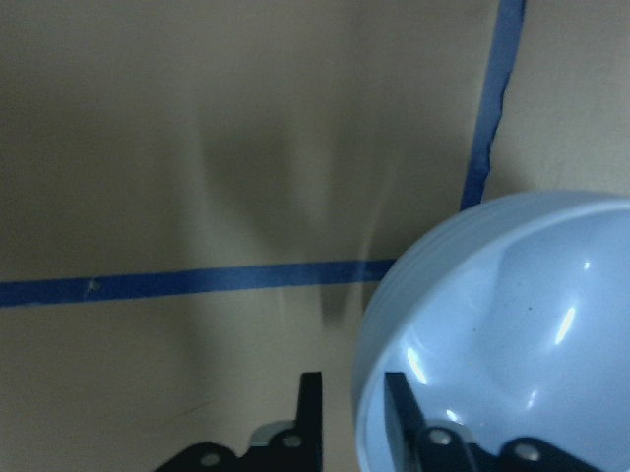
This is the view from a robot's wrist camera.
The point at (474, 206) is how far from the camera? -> It's roughly 172 millimeters from the lens.
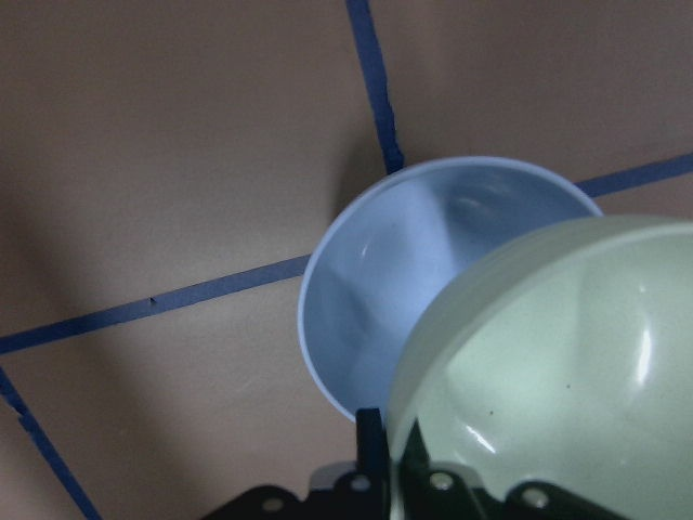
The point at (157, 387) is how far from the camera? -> It's roughly 284 millimeters from the lens.
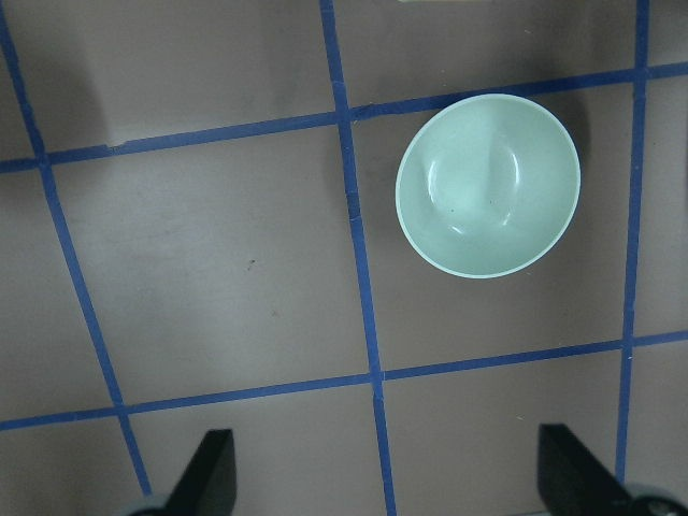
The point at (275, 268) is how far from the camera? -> It's roughly 437 millimeters from the lens.
